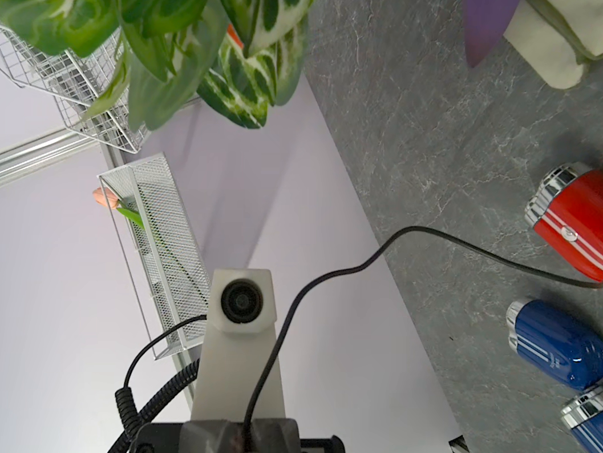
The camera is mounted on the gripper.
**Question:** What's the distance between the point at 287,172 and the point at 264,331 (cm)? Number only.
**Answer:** 56.8

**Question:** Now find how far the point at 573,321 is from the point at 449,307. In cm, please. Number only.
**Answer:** 20.2

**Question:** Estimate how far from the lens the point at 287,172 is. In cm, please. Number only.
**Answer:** 73.4

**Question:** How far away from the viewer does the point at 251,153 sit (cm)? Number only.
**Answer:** 73.0

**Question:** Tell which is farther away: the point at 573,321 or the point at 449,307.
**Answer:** point at 449,307

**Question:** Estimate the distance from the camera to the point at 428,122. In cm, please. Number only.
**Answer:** 43.0

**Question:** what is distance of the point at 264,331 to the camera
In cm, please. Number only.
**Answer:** 18.4

